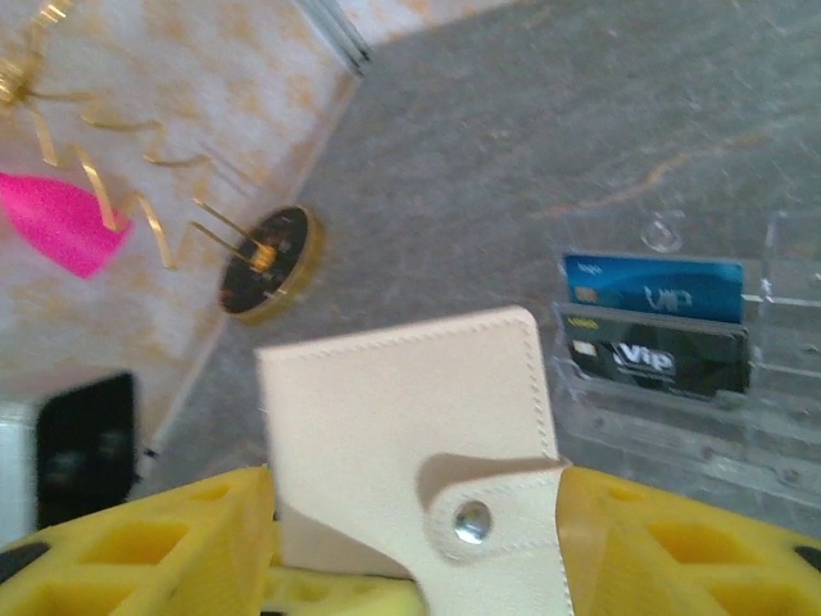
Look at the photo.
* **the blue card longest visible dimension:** 8.3 centimeters.
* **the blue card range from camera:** 24.5 centimeters.
